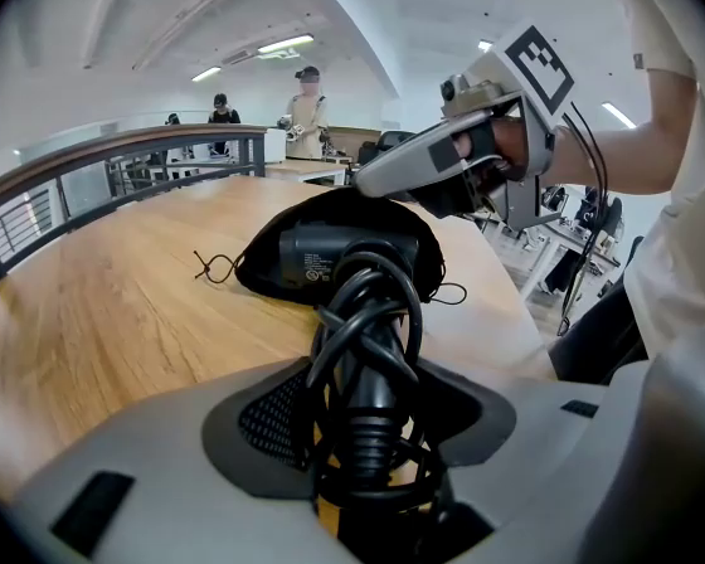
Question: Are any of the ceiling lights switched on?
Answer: Yes, several of the ceiling lights are glowing.

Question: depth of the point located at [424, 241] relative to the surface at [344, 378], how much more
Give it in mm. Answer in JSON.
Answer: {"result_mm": 56}

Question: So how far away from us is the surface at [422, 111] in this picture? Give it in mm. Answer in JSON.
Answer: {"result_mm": 2721}

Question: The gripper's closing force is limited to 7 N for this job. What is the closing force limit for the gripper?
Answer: The closing force limit is 7 N.

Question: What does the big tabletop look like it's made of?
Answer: It looks like it's made of light brown wood.

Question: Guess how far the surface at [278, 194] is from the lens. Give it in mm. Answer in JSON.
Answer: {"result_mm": 483}

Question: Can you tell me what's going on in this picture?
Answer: A gripper holds a black device wrapped in its cord beside a dark drawstring bag on a table, while another hand-worn gripper reaches in and people stand in the room behind.

